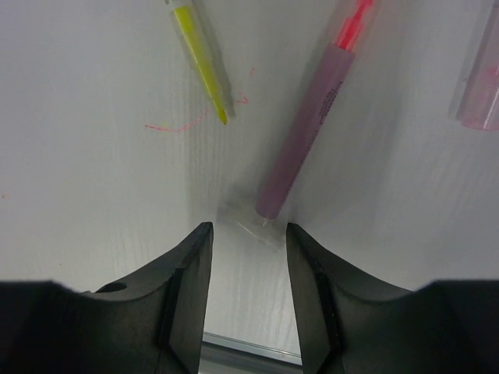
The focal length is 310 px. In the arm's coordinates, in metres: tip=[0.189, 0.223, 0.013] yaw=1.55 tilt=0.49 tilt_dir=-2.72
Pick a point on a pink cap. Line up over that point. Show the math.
Pink cap: at (480, 100)
Spot straight below the gripper: (251, 224)
Offset right in the picture: about 0.087 m
Offset up in the picture: about 0.063 m
Picture right, in the arm's axes = (cos(yaw), sin(yaw)) = (cos(1.55), sin(1.55)) = (0.021, 1.000)
Picture up, in the arm's axes = (-sin(yaw), cos(yaw)) = (-1.000, 0.021)
Move = offset right * picture right + offset up * picture up = 0.087 * (0.021, 1.000) + 0.063 * (-1.000, 0.021) = (-0.061, 0.088) m
Goal = tip + move = (0.189, 0.223) + (-0.061, 0.088) = (0.128, 0.311) m
Distance to move = sqrt((-0.061)^2 + 0.088^2) = 0.107 m
Already lined up (within 0.02 m)? 0.107 >= 0.02, so no
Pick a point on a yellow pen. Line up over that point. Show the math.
Yellow pen: at (196, 48)
Spot straight below the gripper: (251, 224)
Offset right in the picture: about -0.019 m
Offset up in the picture: about 0.081 m
Picture right, in the arm's axes = (cos(yaw), sin(yaw)) = (cos(1.55), sin(1.55)) = (0.021, 1.000)
Picture up, in the arm's axes = (-sin(yaw), cos(yaw)) = (-1.000, 0.021)
Move = offset right * picture right + offset up * picture up = -0.019 * (0.021, 1.000) + 0.081 * (-1.000, 0.021) = (-0.081, -0.017) m
Goal = tip + move = (0.189, 0.223) + (-0.081, -0.017) = (0.108, 0.206) m
Distance to move = sqrt((-0.081)^2 + (-0.017)^2) = 0.083 m
Already lined up (within 0.02 m)? 0.083 >= 0.02, so no
